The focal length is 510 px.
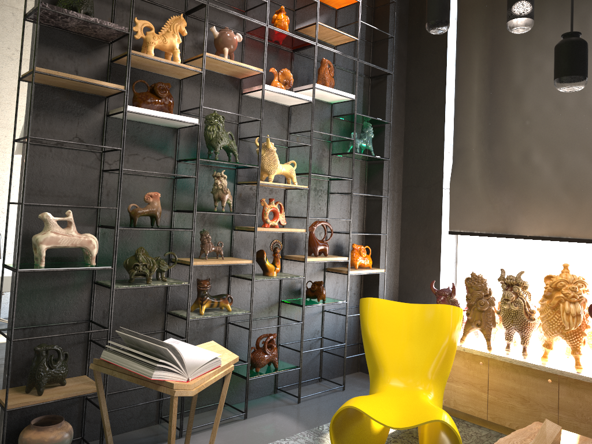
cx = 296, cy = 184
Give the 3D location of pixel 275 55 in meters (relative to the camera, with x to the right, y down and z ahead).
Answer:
(-0.16, -1.02, 4.05)

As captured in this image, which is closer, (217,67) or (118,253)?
(118,253)

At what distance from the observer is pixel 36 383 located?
2643 millimetres

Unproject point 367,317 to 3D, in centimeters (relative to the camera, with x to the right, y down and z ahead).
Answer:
(46, 84, 325)

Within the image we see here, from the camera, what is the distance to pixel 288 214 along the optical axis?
4126 millimetres

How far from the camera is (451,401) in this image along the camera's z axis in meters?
3.68

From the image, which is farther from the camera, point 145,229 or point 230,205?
point 230,205

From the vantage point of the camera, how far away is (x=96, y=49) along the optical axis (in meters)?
3.08

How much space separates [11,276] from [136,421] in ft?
3.96

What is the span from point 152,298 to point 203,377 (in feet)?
2.86

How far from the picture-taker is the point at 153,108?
10.2ft

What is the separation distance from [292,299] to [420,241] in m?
1.36

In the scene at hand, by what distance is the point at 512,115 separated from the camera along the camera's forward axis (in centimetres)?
412

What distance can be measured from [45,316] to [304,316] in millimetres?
1784

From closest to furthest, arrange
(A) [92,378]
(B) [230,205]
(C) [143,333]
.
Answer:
1. (A) [92,378]
2. (C) [143,333]
3. (B) [230,205]

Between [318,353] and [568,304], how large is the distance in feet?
6.71

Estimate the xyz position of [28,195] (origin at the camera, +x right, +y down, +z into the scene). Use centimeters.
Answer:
(-147, 6, 282)

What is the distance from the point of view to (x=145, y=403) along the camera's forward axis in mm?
2978

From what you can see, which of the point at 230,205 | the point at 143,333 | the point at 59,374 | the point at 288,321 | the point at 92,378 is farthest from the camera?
the point at 288,321

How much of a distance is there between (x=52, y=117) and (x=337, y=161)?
2390 mm

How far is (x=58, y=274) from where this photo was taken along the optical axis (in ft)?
9.57

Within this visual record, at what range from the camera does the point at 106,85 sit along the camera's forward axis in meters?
2.84

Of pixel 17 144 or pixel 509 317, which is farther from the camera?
pixel 509 317
